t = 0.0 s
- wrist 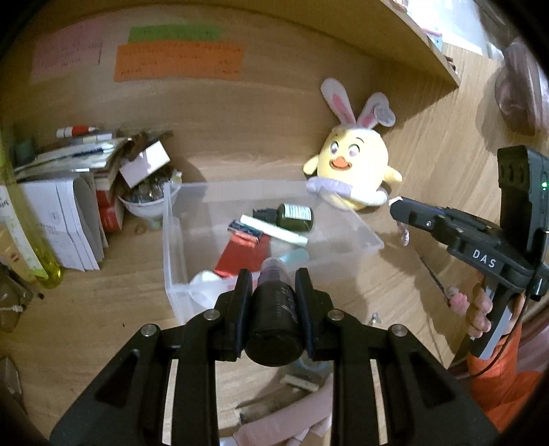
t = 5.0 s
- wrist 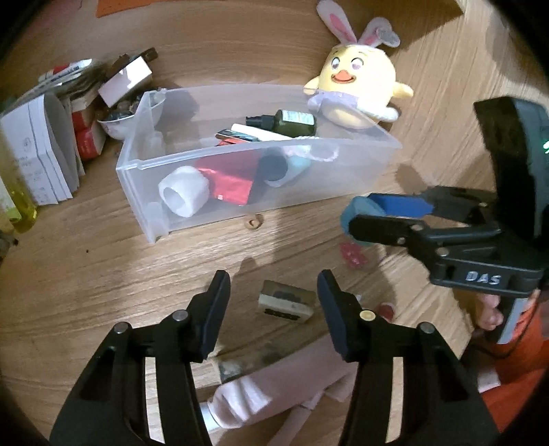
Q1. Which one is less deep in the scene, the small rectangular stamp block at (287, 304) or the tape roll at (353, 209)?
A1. The small rectangular stamp block.

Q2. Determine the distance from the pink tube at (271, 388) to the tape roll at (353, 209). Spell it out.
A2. Thirteen centimetres.

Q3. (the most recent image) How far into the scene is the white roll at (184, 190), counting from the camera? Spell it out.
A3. Thirteen centimetres.

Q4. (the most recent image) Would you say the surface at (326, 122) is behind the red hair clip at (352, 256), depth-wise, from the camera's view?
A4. Yes.

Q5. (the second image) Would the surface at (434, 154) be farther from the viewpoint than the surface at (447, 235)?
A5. Yes.

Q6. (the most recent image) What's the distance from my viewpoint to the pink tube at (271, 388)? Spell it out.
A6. Nine centimetres.

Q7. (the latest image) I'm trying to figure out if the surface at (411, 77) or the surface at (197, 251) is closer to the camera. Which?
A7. The surface at (197, 251).

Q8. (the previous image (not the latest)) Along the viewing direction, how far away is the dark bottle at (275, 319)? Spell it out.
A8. Eight centimetres.

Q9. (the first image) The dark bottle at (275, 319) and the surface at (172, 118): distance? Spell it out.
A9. Thirty-four centimetres.

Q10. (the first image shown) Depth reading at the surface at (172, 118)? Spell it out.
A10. Twenty-nine centimetres.

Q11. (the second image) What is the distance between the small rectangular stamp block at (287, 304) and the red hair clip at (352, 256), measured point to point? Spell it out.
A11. Nine centimetres.

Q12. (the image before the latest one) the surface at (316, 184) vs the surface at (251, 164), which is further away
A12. The surface at (251, 164).

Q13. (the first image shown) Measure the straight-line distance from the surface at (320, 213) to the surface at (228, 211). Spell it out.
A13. Sixteen centimetres.

